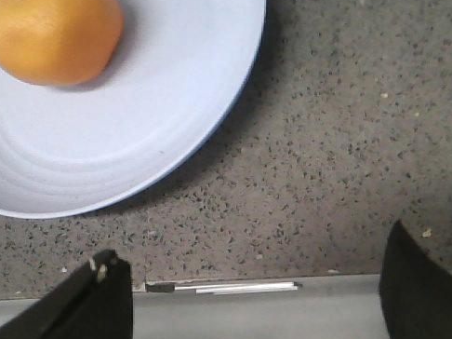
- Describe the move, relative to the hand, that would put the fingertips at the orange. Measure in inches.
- The fingertips need to go 4.0 in to the left, 2.0 in up and 5.8 in forward.
